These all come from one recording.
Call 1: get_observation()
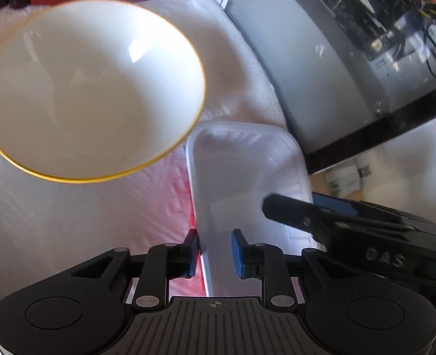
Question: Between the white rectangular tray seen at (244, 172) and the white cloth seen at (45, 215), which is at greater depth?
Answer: The white rectangular tray.

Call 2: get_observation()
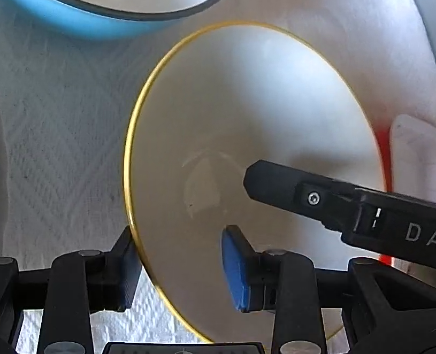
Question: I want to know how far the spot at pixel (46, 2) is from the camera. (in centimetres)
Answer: 12.4 cm.

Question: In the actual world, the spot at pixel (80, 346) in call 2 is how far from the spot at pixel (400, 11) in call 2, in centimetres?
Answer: 43.8 cm.

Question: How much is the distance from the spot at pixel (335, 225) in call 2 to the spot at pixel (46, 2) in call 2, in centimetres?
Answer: 13.2 cm.

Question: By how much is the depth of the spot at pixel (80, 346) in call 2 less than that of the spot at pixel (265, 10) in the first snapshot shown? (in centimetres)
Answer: 15.1 cm.

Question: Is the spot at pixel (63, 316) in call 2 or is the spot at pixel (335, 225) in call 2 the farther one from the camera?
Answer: The spot at pixel (335, 225) in call 2.

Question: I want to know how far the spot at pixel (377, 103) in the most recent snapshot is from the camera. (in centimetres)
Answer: 34.8 cm.

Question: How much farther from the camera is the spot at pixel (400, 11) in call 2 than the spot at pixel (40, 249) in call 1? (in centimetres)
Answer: 25.5 cm.

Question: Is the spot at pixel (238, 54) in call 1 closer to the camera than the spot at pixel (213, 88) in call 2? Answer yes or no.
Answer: No.

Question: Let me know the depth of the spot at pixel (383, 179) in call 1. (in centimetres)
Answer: 32.6 cm.

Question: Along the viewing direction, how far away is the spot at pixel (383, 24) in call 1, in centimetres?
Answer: 12.7 cm.

